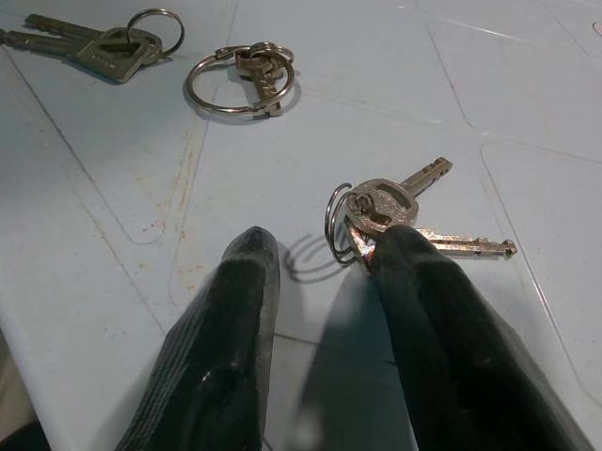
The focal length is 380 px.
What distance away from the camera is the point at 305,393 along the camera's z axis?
89mm

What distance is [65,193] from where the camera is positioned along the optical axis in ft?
0.363

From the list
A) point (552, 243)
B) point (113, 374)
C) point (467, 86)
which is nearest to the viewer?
point (113, 374)

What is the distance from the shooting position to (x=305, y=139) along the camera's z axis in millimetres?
139

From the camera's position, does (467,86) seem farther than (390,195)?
Yes

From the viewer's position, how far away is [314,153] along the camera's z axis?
0.444 ft

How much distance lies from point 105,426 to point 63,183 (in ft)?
0.230

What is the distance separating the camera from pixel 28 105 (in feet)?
0.419

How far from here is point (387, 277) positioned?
0.333 feet

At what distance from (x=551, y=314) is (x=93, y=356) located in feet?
0.416

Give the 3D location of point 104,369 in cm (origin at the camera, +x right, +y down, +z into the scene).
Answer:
(-4.4, 3.3, 8.6)

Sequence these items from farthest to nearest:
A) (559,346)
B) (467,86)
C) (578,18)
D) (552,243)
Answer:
(578,18), (467,86), (552,243), (559,346)

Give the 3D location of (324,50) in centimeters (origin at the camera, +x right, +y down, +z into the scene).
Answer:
(1.0, -7.9, 17.3)

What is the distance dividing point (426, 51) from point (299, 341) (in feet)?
0.524

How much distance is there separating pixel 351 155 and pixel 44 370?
0.108 m

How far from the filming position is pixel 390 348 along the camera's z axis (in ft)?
0.315

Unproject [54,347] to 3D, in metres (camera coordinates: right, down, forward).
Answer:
(-0.057, 0.029, 0.087)

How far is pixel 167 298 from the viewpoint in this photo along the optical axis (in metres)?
0.098

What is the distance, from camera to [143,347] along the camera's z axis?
90 mm

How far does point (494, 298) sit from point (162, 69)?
0.476ft

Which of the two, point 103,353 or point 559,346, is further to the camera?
point 559,346

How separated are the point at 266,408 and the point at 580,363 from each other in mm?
90

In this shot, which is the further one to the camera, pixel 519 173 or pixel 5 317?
pixel 519 173
